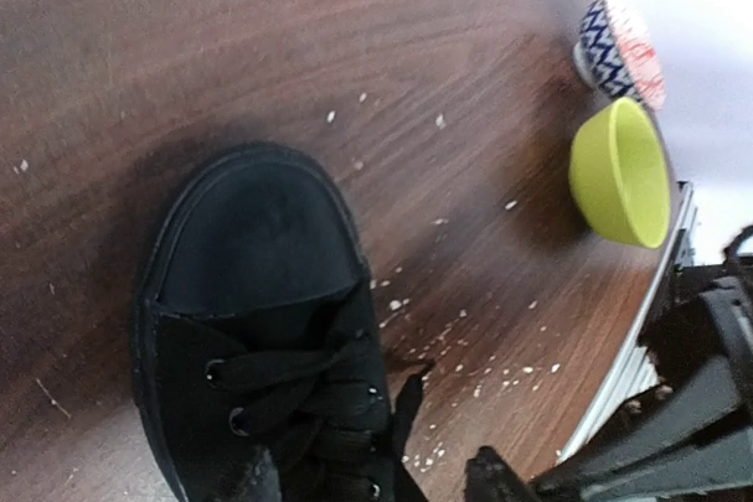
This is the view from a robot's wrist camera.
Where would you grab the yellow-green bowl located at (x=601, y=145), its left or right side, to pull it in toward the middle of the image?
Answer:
left
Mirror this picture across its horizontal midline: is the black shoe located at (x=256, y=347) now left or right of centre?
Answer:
left
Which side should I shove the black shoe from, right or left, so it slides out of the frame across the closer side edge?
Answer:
right
